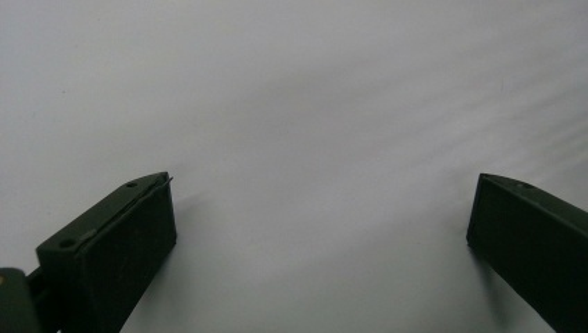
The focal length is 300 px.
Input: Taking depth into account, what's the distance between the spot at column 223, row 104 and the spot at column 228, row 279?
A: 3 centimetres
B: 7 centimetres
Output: B
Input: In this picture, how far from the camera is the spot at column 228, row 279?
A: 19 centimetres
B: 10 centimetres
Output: B
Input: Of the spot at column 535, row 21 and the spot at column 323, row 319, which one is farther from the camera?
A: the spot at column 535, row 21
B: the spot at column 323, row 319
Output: A
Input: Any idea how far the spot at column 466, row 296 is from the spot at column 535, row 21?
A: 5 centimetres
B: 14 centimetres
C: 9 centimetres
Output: B
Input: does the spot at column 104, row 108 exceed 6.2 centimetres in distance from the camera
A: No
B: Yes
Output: B
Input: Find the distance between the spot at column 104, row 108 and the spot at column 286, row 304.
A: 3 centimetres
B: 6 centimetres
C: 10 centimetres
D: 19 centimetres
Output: C
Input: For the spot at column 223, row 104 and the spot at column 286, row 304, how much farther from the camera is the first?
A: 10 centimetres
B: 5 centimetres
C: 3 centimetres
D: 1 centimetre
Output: C
